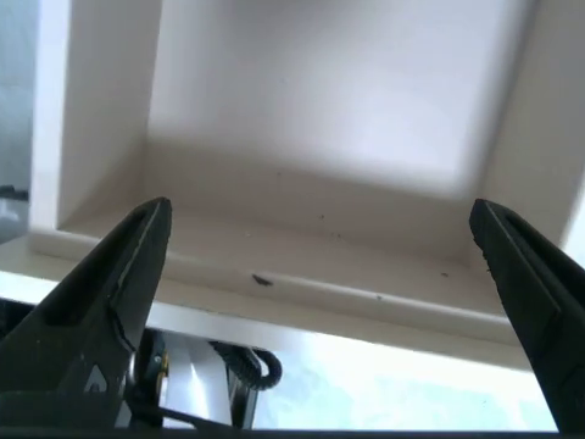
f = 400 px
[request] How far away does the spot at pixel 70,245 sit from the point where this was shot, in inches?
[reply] The depth is 10.4 in.
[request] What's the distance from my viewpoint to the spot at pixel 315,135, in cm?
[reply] About 38.8 cm from the camera.
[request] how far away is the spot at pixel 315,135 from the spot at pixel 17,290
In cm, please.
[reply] Around 27.0 cm, point to point.
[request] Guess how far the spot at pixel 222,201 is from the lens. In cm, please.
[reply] About 40.3 cm.
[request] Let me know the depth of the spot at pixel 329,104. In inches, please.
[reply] Roughly 15.0 in.
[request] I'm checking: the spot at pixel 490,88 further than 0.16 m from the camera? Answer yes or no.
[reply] Yes
